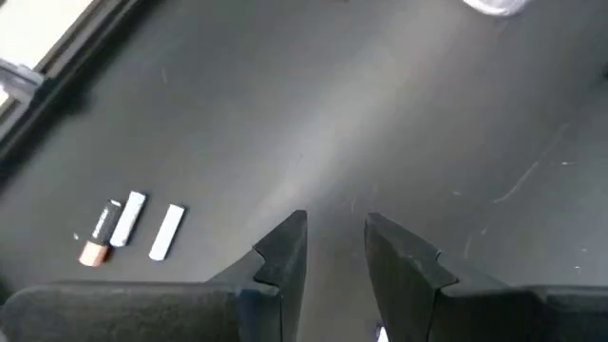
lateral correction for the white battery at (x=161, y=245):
Left 11.7 centimetres.
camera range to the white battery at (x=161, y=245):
22.5 centimetres.
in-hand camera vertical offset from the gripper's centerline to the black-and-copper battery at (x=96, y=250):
Down 7.1 centimetres.
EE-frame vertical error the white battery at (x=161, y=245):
Down 7.0 centimetres.
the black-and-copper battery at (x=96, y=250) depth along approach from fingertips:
9.1 centimetres.
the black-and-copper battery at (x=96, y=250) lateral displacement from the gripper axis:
Left 16.2 centimetres.
